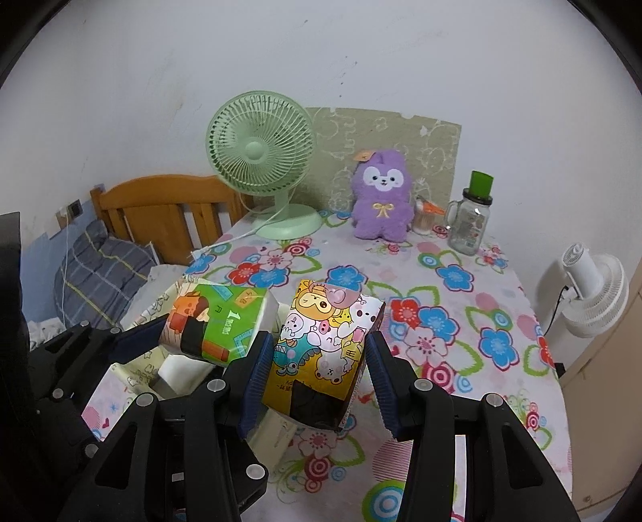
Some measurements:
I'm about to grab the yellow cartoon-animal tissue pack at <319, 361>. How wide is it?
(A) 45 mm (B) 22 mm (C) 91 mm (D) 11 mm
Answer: (A) 45 mm
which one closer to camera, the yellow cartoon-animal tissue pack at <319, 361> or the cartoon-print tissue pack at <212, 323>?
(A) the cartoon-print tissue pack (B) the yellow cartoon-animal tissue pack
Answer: (B) the yellow cartoon-animal tissue pack
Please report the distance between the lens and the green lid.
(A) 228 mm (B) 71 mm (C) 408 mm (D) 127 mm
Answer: (C) 408 mm
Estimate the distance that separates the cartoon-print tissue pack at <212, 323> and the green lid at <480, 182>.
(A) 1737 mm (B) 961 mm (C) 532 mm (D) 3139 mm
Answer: (C) 532 mm
